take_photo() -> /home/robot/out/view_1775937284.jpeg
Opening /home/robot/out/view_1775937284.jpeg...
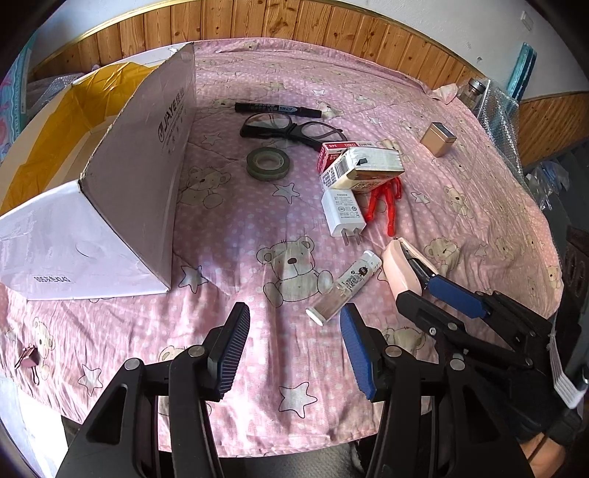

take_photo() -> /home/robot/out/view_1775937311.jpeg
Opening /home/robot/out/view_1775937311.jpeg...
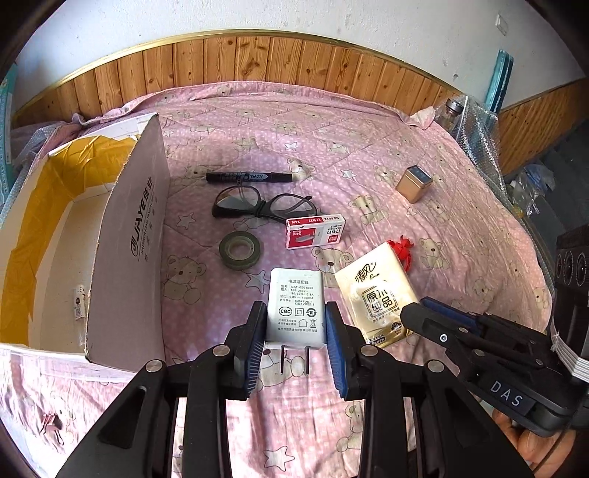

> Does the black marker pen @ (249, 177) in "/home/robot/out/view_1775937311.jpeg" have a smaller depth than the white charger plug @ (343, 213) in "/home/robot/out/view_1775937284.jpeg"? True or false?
False.
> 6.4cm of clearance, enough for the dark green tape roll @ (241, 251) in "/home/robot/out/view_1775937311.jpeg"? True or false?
True.
